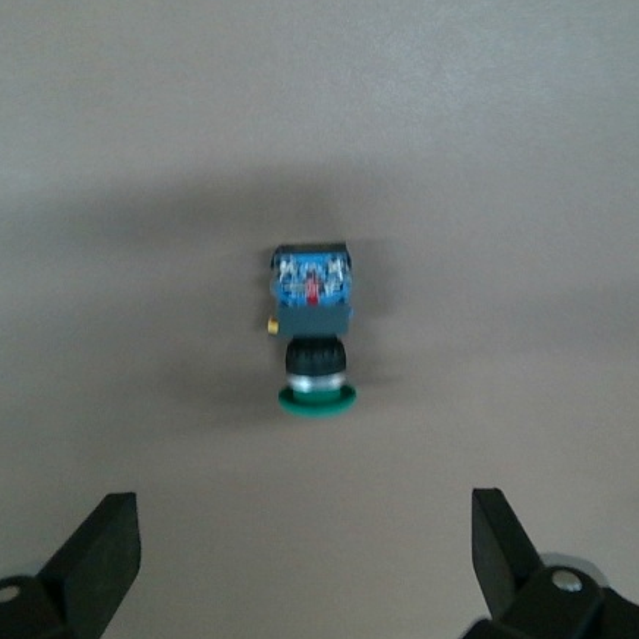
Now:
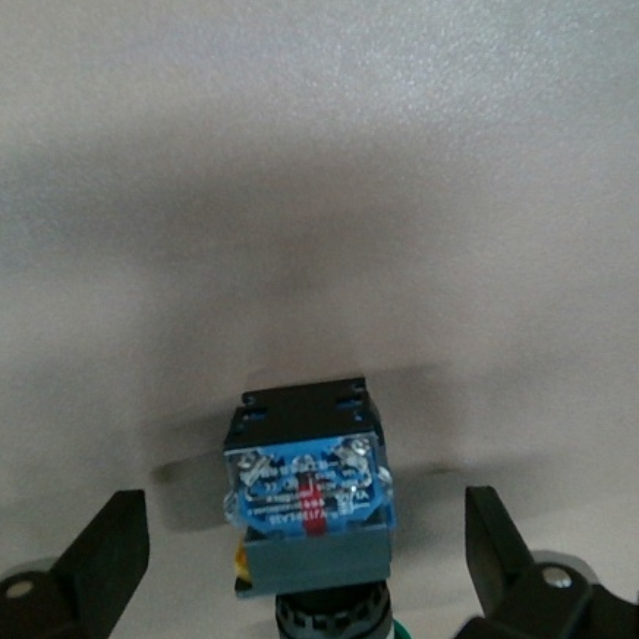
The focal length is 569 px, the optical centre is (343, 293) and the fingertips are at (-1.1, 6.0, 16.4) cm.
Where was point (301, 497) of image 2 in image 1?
[307, 284]
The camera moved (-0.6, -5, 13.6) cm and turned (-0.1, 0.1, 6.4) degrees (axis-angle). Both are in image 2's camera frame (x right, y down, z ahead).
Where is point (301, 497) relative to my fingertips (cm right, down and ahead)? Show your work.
Match in image 1: (307, 284)
Lens distortion: small
With the camera's turn undone = (307, 284) rotated by (0.1, -0.1, -6.4) degrees = (305, 287)
Parallax in y = 287 − 497 = -210 px
Pixels from centre = 287 − 293 = -6 px
Depth = (focal length × move down − pixels from centre × move ahead) ÷ parallax = (569 × (-5) − (-6) × 13.6) ÷ (-210) = (-2845 − (-81.6)) ÷ (-210) = -2763.4 ÷ (-210) = 13.2 cm
Right of the camera = (x − centre x) × depth ÷ focal length = (301 − 343) × 13.2 ÷ 569 = -1.0 cm
Down from the camera = (y − centre y) × depth ÷ focal length = (497 − 293) × 13.2 ÷ 569 = 4.7 cm
From the fingertips = (right, down, depth) − fingertips = (-1.0, 4.7, 13.2) − (-1.1, 6.0, 16.4) = (0.1, -1.3, -3.2) cm
Would the fingertips close on that exact spot? maybe
